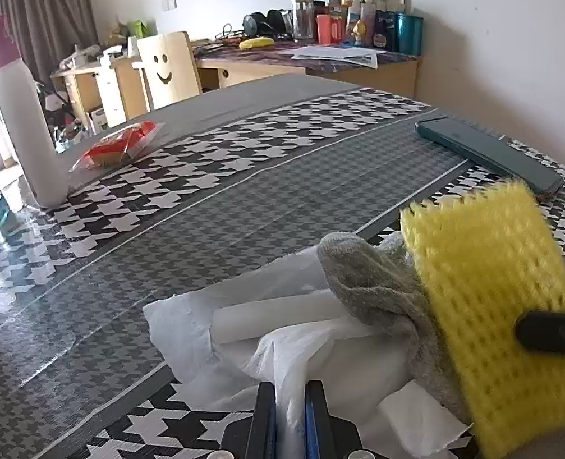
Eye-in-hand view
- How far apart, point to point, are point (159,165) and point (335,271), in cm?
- roughly 24.1 centimetres
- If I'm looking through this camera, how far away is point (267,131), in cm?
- Looks like 36.4 centimetres.
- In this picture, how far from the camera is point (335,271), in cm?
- Around 13.7 centimetres.
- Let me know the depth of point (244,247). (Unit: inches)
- The camera is 8.2 inches from point (244,247).
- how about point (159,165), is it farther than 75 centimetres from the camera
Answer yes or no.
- no
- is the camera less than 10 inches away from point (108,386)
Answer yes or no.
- yes
